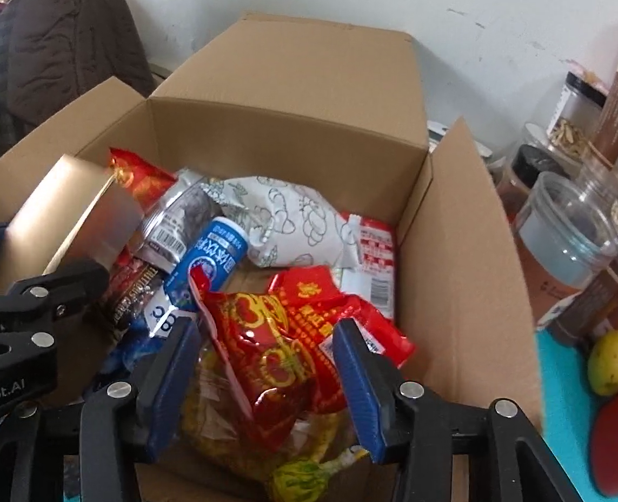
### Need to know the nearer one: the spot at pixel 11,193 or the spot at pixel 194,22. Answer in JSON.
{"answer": "spot at pixel 11,193"}

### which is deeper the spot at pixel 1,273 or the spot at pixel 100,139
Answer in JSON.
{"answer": "spot at pixel 100,139"}

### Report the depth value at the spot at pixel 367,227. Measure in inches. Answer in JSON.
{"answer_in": 10.8}

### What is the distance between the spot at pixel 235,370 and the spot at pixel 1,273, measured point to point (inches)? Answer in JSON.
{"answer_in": 4.7}

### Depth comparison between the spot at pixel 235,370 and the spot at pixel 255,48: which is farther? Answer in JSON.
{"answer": "spot at pixel 255,48"}

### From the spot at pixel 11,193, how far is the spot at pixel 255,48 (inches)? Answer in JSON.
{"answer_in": 10.4}

